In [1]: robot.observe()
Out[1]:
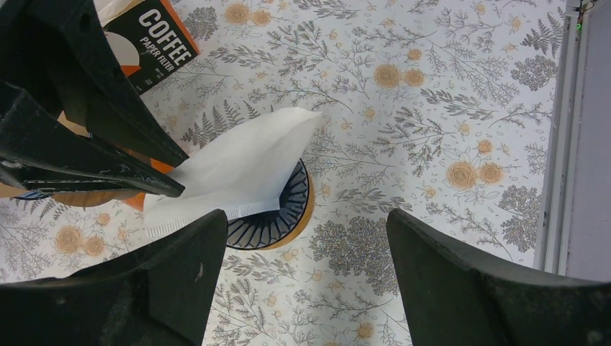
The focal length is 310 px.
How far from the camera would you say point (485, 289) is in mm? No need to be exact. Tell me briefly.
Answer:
It's about 66 mm away.
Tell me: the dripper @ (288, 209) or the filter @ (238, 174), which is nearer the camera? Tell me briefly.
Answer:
The filter is closer.
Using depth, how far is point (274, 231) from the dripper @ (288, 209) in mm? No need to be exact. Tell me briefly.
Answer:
Roughly 20 mm in a straight line.
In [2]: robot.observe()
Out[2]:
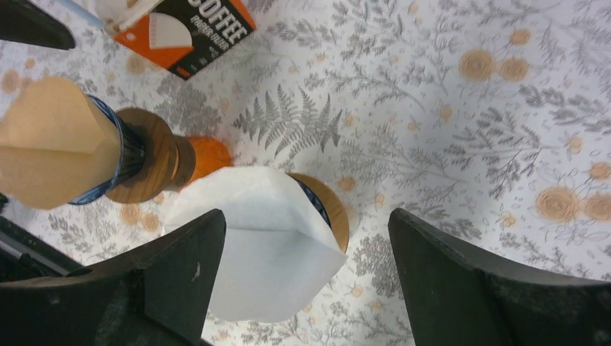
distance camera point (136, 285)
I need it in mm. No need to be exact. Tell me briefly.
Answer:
I'd say 74 mm.
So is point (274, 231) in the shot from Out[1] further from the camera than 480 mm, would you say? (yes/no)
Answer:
No.
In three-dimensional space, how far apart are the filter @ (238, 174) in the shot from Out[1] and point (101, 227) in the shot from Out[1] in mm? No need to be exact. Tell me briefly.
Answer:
Best guess: 358 mm.
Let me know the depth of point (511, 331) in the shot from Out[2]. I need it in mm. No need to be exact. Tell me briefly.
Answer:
60 mm from the camera.
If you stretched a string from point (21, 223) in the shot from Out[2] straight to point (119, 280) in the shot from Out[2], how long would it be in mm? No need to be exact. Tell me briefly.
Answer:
About 665 mm apart.
